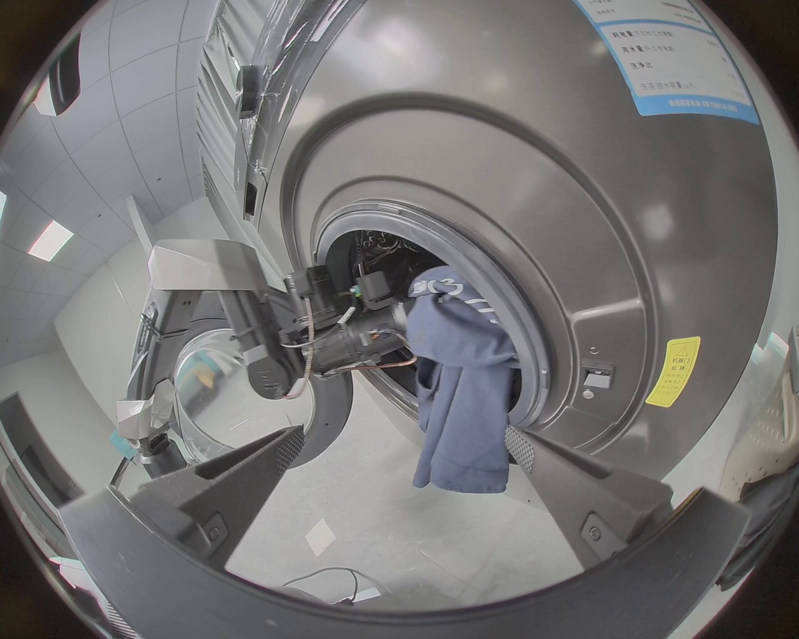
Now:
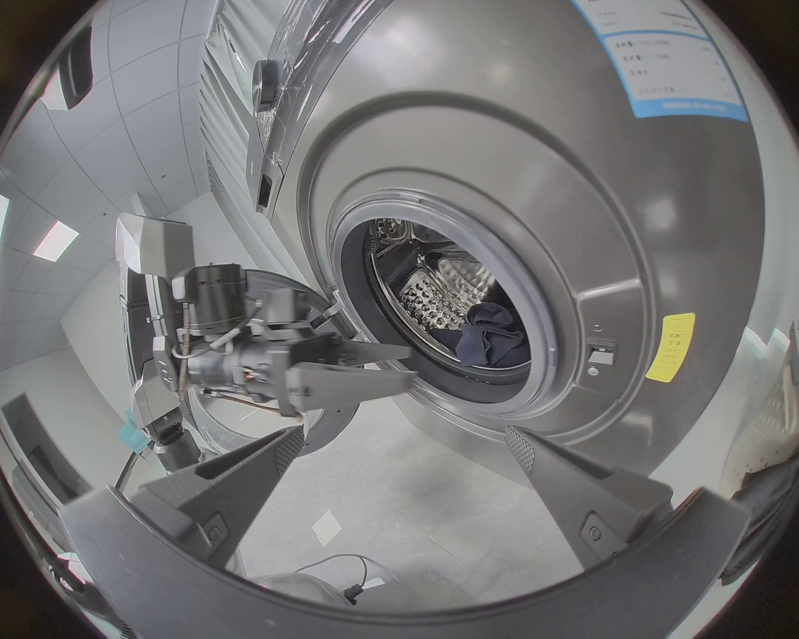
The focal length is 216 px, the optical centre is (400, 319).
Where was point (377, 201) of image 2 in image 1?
[357, 212]
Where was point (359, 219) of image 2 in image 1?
[340, 230]
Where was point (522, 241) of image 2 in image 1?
[511, 257]
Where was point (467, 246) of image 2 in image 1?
[451, 261]
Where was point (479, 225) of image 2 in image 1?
[464, 238]
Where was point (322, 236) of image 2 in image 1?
[307, 246]
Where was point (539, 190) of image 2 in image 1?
[529, 200]
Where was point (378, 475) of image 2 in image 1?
[368, 487]
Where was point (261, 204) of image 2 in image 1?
[248, 211]
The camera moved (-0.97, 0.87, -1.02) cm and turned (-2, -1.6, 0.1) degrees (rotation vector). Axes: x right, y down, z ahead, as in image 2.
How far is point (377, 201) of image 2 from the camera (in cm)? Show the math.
Same point in image 1: (357, 212)
Lens distortion: too large to triangulate
Estimated depth ~ 16.9 cm
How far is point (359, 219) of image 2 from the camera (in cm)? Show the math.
Same point in image 1: (340, 230)
Lens distortion: small
With the camera's turn undone = (340, 230) rotated by (2, 1.6, -0.1) degrees = (345, 222)
Disparity in x = 345 - 359 = -14 px
Pixels from centre = 345 - 400 = -55 px
Depth = (focal length * move right - pixels from centre * move ahead) / disparity = (216 * (-0.97) - (-55) * (-1.02)) / (-14) = (-209.52 - 56.1) / (-14) = -265.62 / (-14) = 19.0 cm
